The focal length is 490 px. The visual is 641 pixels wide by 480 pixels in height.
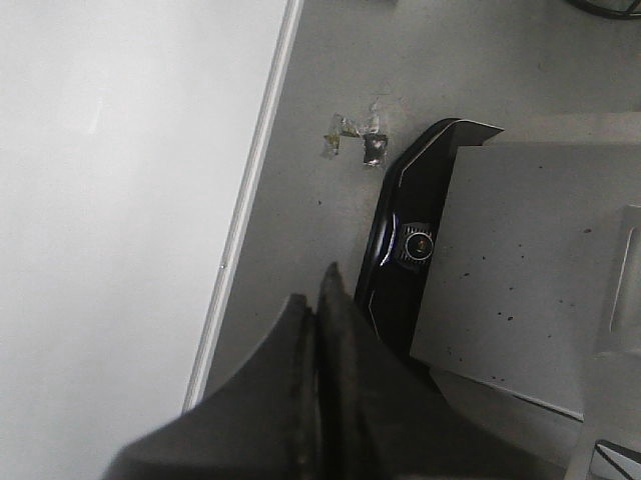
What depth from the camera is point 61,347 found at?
0.264 metres

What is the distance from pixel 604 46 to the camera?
1.102 metres

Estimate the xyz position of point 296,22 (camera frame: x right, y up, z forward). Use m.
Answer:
(-0.019, 0.150, 0.378)

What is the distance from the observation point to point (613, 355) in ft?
1.605

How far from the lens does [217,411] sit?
0.070 metres

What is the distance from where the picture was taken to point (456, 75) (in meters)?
1.076

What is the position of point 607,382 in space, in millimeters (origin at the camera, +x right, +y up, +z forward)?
(281, -162, 487)

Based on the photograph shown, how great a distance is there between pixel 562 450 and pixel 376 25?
85.9 centimetres

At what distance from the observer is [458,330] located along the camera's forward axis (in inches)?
29.08

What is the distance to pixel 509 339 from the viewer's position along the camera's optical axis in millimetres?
632

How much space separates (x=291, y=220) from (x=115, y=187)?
787 mm

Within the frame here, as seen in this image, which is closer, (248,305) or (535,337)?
(535,337)

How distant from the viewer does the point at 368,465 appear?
0.062 metres

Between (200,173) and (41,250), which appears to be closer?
(41,250)

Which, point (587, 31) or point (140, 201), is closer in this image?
point (140, 201)

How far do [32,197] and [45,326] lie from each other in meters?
0.068

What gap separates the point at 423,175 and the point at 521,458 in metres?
0.915

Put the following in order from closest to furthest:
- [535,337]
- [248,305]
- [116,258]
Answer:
[116,258], [535,337], [248,305]

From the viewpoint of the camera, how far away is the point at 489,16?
1084mm

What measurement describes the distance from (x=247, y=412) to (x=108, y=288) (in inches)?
9.50

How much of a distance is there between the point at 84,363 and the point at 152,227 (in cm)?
8.5

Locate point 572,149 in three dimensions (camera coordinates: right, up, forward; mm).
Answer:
(310, 84, 611)

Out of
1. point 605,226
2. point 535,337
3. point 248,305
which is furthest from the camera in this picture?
point 248,305
